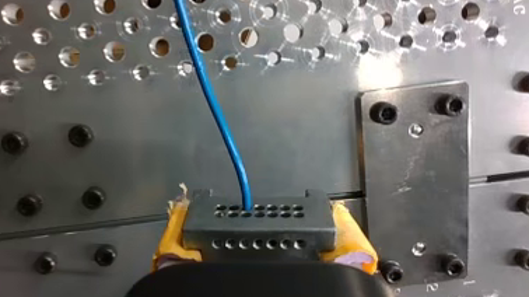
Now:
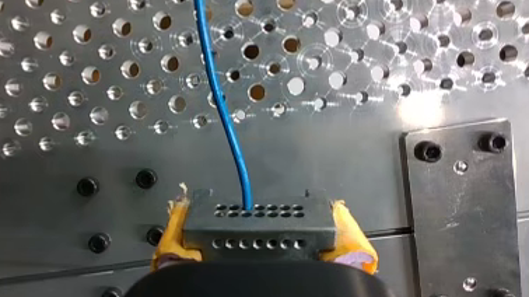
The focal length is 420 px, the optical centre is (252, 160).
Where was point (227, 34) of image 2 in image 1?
out of view
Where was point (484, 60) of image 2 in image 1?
[446, 18]
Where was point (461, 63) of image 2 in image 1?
[422, 20]
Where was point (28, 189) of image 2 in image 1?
out of view
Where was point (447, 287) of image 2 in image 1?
[396, 252]
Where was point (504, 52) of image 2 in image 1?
[466, 10]
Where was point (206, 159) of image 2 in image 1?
[148, 115]
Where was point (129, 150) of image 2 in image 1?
[60, 103]
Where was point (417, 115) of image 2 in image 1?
[374, 74]
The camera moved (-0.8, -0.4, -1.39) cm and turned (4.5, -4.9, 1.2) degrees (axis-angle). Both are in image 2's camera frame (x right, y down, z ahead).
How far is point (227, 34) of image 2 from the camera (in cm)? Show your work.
Same point in image 1: out of view, so can't triangulate
Estimated depth ≈ 20.7 cm
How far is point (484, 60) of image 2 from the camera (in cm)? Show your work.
Same point in image 1: (446, 18)
Lens distortion: small
Corrected for the turn = (446, 18) rotated by (-4.5, 4.9, -1.2) degrees = (483, 44)
Shift in y = 44 − 60 = -16 px
Pixels from centre = 44 − 160 = -116 px
Depth = (focal length × move down − pixels from centre × move ahead) ÷ shift = (420 × (-0.4) − (-116) × (-1.39)) ÷ (-16) = (-168 − 161.24) ÷ (-16) = -329.24 ÷ (-16) = 20.6 cm
